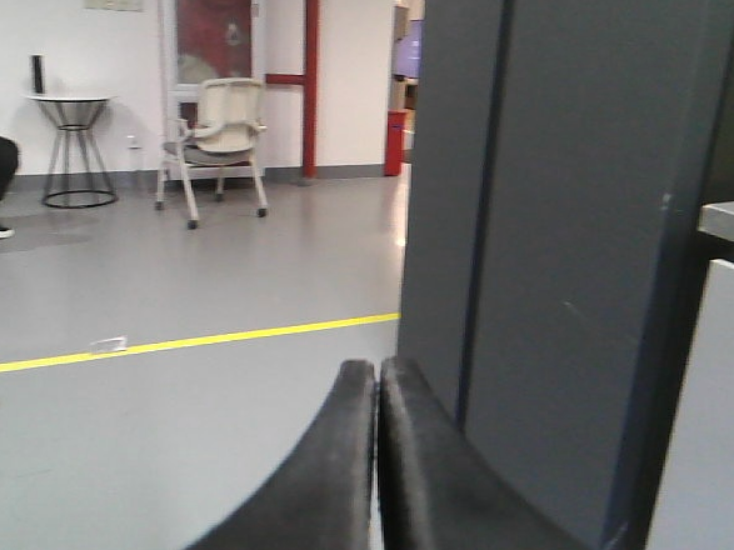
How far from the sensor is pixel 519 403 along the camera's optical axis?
1.427 metres

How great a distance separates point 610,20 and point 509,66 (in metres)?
0.289

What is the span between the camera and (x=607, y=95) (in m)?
1.091

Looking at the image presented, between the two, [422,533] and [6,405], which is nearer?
[422,533]

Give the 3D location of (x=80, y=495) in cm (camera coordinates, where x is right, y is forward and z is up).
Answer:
(-68.1, 148.6, -52.4)

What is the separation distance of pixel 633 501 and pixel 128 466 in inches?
46.08

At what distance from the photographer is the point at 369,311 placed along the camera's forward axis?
102.13 inches

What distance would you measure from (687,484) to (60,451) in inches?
57.02

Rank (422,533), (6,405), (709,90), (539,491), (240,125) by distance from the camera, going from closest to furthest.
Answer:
(422,533) < (709,90) < (539,491) < (6,405) < (240,125)

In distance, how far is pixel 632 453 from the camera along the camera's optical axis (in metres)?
1.128

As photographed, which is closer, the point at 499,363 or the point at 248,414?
the point at 499,363

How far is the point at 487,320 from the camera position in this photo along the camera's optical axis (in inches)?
59.71

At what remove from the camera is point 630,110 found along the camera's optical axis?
104.8 centimetres

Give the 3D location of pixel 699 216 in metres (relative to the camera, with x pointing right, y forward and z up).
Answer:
(0.535, 1.025, 0.095)

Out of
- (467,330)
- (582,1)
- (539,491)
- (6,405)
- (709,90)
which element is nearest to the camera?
(709,90)

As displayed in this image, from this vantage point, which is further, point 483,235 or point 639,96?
point 483,235

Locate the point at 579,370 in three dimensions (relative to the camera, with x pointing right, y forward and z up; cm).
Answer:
(40.8, 122.7, -18.3)

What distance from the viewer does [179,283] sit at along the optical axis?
110.60 inches

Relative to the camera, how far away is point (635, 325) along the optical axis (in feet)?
3.558

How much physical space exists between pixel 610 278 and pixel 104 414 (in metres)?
1.430

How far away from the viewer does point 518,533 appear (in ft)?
0.222

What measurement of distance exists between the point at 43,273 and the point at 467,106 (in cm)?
226.5

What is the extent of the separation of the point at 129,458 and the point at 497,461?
93.5 cm
